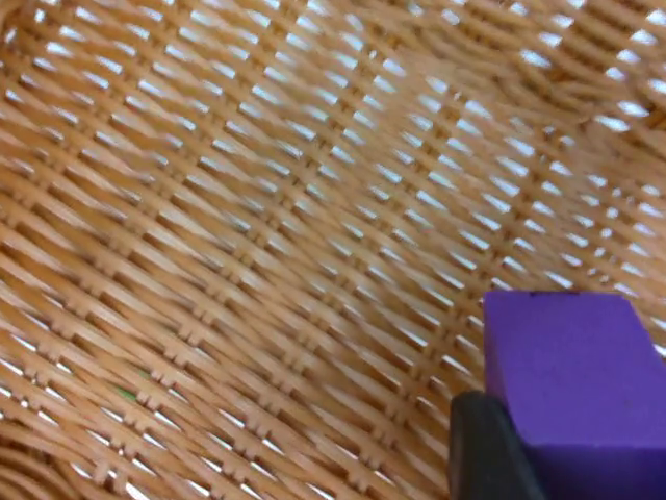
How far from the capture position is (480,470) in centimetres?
8.7

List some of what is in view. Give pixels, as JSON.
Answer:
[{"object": "weave", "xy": [261, 229]}, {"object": "block", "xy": [572, 385]}]

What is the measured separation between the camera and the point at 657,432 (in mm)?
108

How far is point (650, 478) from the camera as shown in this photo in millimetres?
109

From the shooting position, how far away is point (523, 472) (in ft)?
0.283

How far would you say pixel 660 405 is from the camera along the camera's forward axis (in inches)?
4.55

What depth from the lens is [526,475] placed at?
8.5 cm

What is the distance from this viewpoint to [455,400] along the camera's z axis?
4.53 inches
